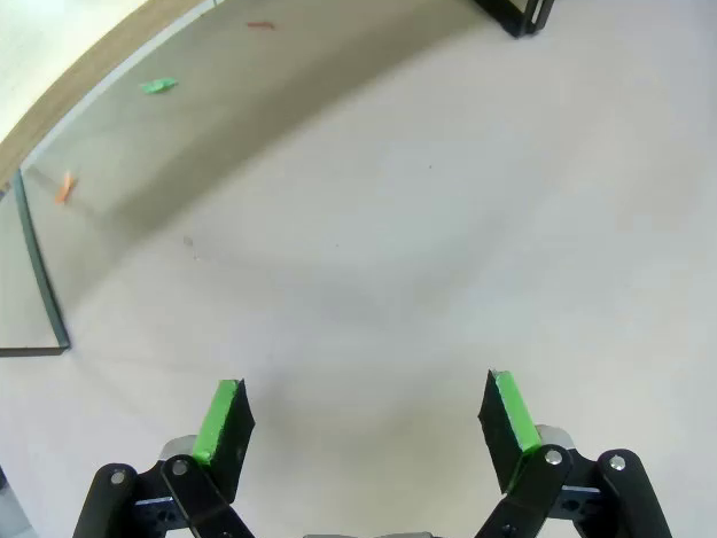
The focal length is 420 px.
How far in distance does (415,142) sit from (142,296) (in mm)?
203

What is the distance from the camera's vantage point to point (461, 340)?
228 mm

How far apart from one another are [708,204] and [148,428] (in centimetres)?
41.8

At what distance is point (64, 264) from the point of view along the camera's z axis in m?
0.265

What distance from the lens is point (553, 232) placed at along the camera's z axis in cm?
22.8

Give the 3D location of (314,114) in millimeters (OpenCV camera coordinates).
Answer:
(-28, -98, 251)

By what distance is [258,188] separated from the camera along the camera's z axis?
0.822ft

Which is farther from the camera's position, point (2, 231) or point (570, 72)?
point (2, 231)

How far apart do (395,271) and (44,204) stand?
0.952ft

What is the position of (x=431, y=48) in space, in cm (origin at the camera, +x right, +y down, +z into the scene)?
(4.9, -14.6, 24.7)

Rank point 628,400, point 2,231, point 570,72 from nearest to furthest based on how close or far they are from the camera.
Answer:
point 628,400
point 570,72
point 2,231

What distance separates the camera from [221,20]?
270 millimetres

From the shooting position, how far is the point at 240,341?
0.796ft

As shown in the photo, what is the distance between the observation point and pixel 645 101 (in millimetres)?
227

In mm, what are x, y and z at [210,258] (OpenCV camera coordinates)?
(-93, -7, 250)

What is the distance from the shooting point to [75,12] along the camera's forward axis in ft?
0.316

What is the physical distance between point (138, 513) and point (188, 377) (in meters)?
0.171

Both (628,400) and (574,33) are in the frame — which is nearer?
(628,400)

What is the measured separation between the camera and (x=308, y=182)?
0.811ft

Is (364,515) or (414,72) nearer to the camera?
(364,515)

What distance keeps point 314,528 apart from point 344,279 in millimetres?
159

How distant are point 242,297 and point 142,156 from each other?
13.1 centimetres

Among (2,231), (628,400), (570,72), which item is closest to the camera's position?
(628,400)
